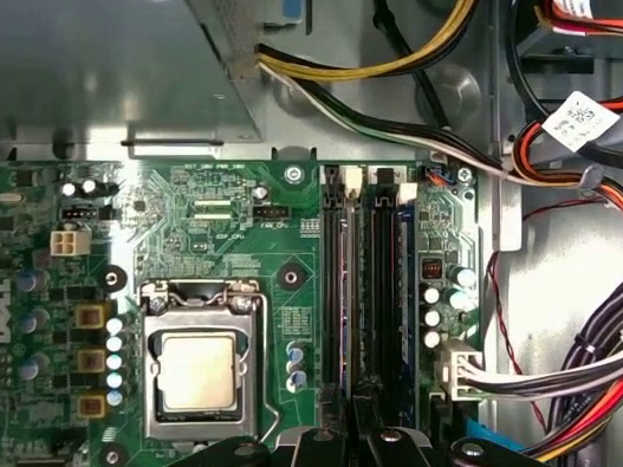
| the processor socket at <196, 369> depth estimate | 19.4 cm. |
| the green motherboard at <225, 226> / the processor socket at <196, 369> distance | 6.0 cm. |
| straight-line distance the surface at <432, 15> to the surface at <459, 98> | 4.0 cm. |
| sensor-to-surface at <287, 456> distance | 10.3 cm. |
| est. distance the surface at <325, 144> to the surface at <287, 456> | 13.7 cm. |
| the surface at <95, 169> to the surface at <290, 276> dist | 9.4 cm. |
| camera depth of the green motherboard at <225, 226> | 19.9 cm. |
